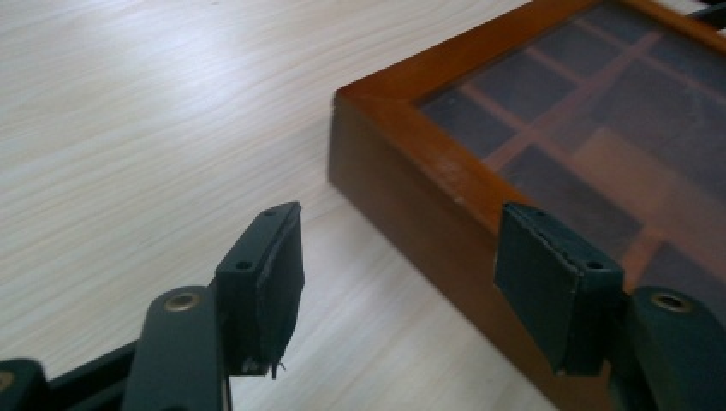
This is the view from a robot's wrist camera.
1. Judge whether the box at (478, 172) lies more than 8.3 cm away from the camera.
Yes.
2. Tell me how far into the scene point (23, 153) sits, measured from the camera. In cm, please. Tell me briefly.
From the viewpoint of this photo, point (23, 153) is 19.6 cm away.
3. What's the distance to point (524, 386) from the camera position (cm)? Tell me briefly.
Relative to the camera, point (524, 386) sits at a depth of 16.5 cm.
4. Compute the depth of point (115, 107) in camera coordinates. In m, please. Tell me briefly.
In camera coordinates, point (115, 107) has a depth of 0.222 m.
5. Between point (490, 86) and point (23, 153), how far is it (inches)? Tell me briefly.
From point (23, 153) to point (490, 86) it is 9.9 in.
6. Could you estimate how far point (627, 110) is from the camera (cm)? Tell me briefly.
Point (627, 110) lies at roughly 20.4 cm from the camera.
